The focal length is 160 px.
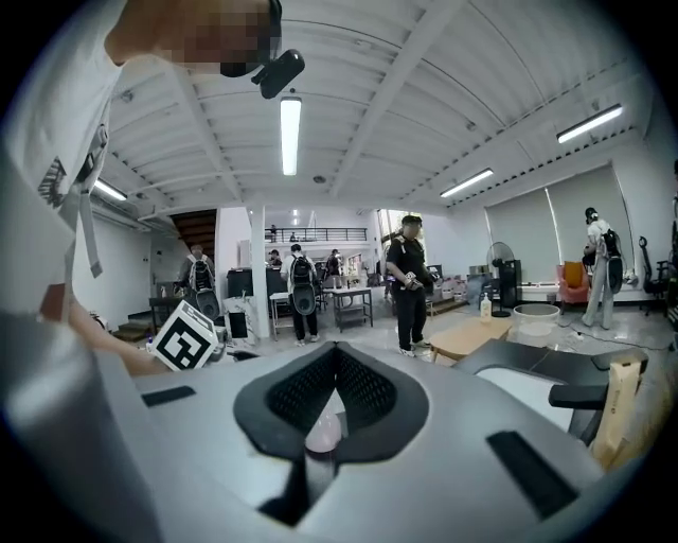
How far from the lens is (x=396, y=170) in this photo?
2.61 m

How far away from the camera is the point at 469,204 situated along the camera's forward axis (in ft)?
11.78

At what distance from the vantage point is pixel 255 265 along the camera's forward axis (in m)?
2.89

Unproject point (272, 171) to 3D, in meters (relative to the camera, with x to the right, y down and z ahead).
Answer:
(-1.113, -1.616, 2.384)

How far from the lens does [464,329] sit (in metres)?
1.27

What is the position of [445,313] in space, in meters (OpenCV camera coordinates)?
(2.466, 1.088, 3.195)

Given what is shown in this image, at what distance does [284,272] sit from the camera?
8.756ft

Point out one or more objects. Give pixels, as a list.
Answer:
- pink bottle (322,432)

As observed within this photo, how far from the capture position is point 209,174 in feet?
6.36

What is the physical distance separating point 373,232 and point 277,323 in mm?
4210

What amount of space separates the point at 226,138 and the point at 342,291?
10.081 ft

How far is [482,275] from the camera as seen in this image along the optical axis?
313.8cm

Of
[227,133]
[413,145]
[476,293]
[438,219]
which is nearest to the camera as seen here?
[227,133]

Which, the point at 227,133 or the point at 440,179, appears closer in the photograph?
the point at 227,133

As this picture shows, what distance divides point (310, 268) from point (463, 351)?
7.224ft

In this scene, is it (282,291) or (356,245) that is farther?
(356,245)

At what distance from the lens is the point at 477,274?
3.27 m

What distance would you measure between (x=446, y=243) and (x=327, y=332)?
4430 mm
